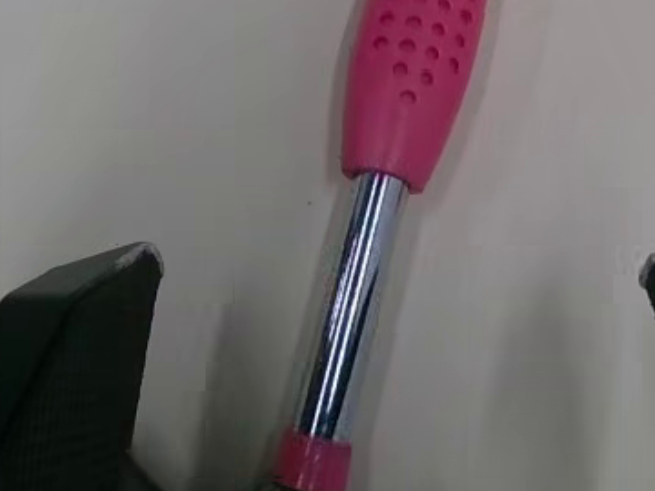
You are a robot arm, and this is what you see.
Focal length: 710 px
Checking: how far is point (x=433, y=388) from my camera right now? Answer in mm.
119 mm
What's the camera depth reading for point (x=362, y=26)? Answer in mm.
128 mm
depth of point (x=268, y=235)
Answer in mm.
127 mm
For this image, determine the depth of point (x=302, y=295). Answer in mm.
126 mm
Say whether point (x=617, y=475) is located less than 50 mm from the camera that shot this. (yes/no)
No
